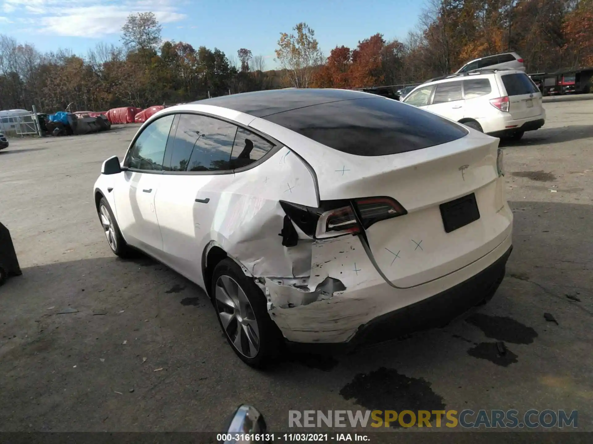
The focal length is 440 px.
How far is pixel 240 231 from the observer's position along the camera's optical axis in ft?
8.50

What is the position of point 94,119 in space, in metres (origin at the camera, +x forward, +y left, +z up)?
(34.22, 15.77, 8.05)

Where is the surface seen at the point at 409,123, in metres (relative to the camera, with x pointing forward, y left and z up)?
(2.98, -0.77, 0.67)

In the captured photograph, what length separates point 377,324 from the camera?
2.30 meters

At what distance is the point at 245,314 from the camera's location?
2.74m

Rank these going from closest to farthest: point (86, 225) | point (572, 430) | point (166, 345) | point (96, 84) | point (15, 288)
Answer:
point (572, 430) → point (166, 345) → point (15, 288) → point (86, 225) → point (96, 84)

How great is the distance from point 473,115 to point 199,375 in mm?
9670

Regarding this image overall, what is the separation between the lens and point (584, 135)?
11086mm

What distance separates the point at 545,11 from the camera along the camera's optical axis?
3778 cm

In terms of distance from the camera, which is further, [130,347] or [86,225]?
[86,225]

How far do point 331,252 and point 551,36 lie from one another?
151ft

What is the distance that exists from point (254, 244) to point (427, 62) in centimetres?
4572

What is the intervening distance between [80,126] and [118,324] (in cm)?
3437

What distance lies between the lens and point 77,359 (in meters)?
3.26

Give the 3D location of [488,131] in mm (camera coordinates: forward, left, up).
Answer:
(10336, -4530, 2139)

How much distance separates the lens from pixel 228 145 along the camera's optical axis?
3.02 metres

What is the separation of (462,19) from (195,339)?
44902mm

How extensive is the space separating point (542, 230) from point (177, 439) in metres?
4.37

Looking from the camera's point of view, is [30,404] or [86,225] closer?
[30,404]

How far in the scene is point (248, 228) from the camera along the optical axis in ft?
8.31

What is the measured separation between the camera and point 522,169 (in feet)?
26.5

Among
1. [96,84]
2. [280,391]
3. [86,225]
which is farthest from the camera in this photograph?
[96,84]

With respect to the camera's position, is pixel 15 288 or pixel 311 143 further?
pixel 15 288
